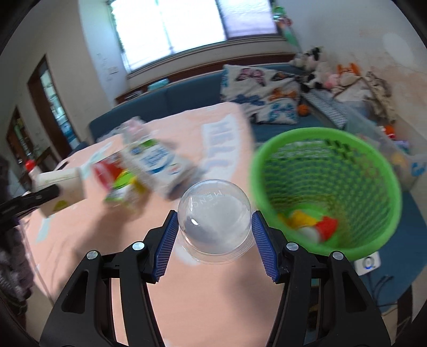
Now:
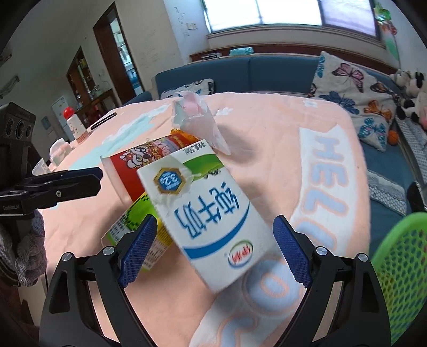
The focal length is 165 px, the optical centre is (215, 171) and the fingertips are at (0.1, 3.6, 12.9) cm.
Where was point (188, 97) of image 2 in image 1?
[131, 125]
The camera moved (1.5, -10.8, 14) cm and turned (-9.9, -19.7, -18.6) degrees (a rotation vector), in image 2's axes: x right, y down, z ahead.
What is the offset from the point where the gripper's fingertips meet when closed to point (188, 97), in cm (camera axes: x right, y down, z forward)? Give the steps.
Same point in image 1: (131, 125)
Lens distortion: too large to triangulate
Estimated depth ≈ 22.4 cm
Right of the camera ≈ -3.9 cm
Down from the camera ≈ -11.0 cm
Offset = (right, down, depth) − fingertips = (-3.9, -11.0, 22.4) − (0.1, 3.6, 12.9) = (-4.0, -14.6, 9.5) cm
If I closed now, would that point be between the fingertips? no
